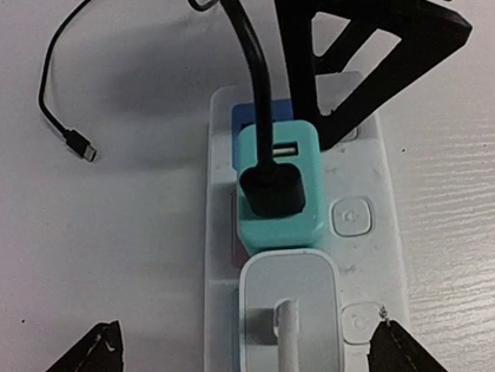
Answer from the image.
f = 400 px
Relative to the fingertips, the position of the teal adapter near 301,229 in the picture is higher.
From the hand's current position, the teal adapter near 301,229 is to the right.
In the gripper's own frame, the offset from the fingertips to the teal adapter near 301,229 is 0.6 inches to the right, 0.8 inches up and 0.9 inches forward.
